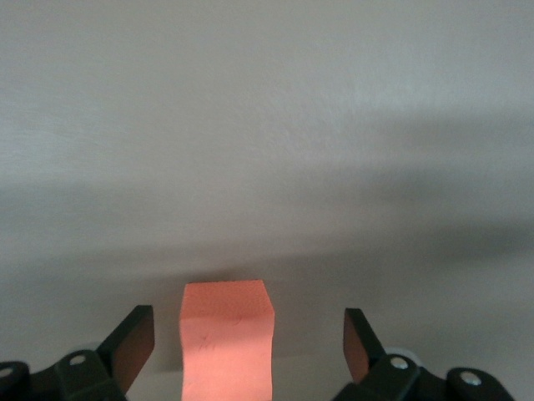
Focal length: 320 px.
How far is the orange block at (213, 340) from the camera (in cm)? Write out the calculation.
True size ≈ 5.3 cm
Edge pixels: (181, 340), (271, 340)
Size in the image = 271 - 181 = 90 px
Distance = focal length × true size / size in the image = 320 × 5.3 / 90 = 18.8 cm
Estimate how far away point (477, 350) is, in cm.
29.8
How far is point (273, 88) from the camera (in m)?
0.237
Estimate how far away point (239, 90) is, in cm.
23.4
